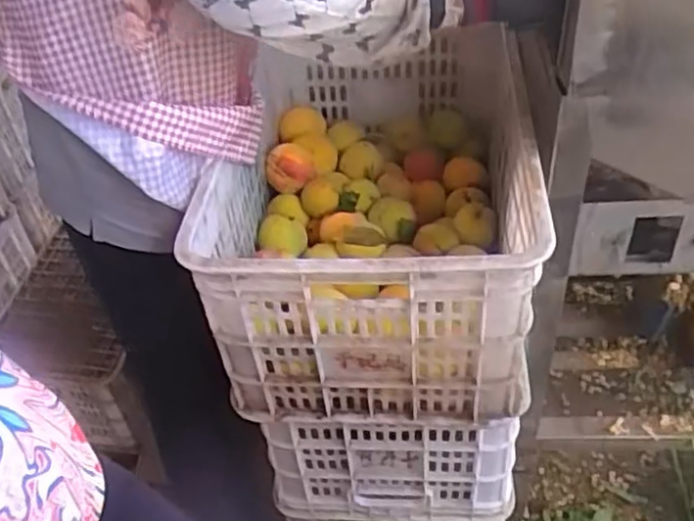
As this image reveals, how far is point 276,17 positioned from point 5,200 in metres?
1.35

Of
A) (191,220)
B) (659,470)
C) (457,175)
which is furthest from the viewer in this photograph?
(659,470)

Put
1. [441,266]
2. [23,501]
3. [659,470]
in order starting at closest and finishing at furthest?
1. [23,501]
2. [441,266]
3. [659,470]

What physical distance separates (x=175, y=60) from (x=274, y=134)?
0.32 meters

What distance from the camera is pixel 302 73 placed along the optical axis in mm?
1092

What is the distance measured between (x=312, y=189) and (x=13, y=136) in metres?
1.10

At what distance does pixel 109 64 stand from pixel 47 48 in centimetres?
7.6

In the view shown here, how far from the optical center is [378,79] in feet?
3.59

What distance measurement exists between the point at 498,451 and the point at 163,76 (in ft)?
1.95

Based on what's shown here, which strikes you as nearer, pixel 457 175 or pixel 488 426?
pixel 488 426

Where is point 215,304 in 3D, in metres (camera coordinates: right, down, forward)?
(-0.131, 0.043, 0.710)

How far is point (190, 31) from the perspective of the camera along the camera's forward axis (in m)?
0.68

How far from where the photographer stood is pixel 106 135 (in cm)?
69.1

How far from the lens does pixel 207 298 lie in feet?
2.31

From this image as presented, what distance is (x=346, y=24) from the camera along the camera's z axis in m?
0.64

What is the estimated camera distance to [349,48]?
2.226ft

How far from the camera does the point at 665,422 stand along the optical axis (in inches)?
42.81

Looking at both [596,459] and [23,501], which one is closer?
[23,501]

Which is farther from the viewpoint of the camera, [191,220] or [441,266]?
[191,220]

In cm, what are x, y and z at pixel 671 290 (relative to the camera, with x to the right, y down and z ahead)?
(48.6, 4.5, 109.5)

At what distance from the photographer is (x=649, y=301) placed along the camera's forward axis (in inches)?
54.52

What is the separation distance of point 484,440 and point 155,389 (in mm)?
495

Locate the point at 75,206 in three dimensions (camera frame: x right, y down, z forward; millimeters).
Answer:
(-301, -60, 786)
